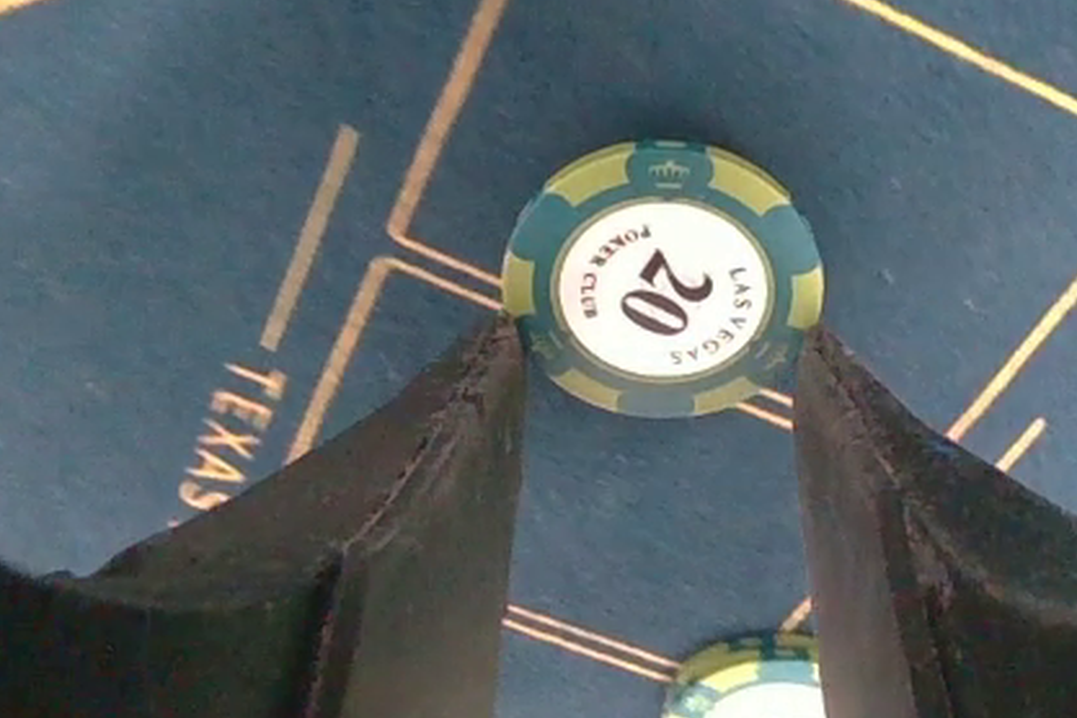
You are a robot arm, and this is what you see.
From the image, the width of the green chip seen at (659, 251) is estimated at 1.6 inches.
